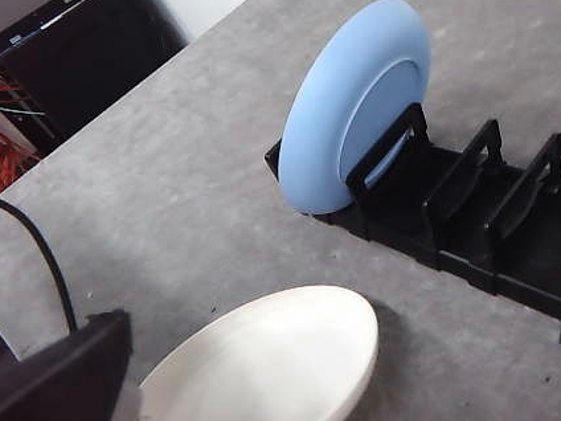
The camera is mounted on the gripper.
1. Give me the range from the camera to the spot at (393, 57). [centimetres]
Around 45.8 centimetres.
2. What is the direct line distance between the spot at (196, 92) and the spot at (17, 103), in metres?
Around 1.518 metres.
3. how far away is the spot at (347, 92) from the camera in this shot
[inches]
Around 17.1 inches.
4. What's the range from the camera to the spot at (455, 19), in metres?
Around 0.733 metres.
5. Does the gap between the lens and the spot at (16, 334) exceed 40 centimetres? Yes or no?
Yes.
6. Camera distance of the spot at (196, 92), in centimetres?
Around 88.4 centimetres.
